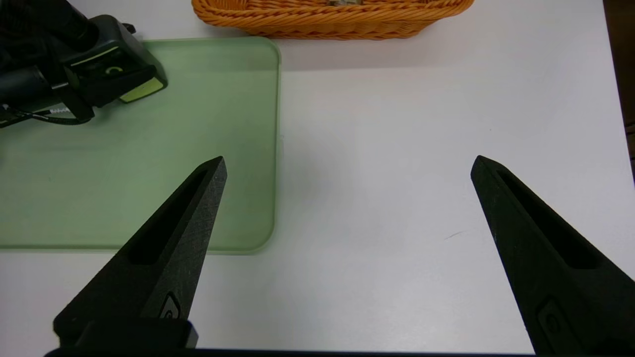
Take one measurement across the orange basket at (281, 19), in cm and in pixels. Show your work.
True size ≈ 25.1 cm
Edges: (202, 19), (437, 19)
Size in the image = 437 - 202 = 235 px
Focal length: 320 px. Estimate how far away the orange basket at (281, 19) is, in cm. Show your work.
Depth = focal length × true size / size in the image = 320 × 25.1 / 235 = 34.2 cm
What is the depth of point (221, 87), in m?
0.410
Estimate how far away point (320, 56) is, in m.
0.414
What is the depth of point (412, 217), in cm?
36.6
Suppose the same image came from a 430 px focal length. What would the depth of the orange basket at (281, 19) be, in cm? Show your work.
Depth = focal length × true size / size in the image = 430 × 25.1 / 235 = 45.9 cm
